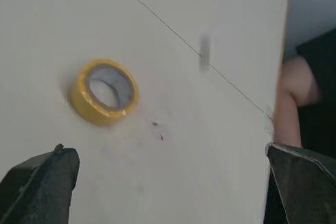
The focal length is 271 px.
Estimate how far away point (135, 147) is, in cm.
20.7
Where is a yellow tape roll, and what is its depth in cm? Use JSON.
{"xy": [104, 92], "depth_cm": 19.5}
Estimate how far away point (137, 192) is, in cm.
19.3
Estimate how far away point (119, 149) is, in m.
0.20
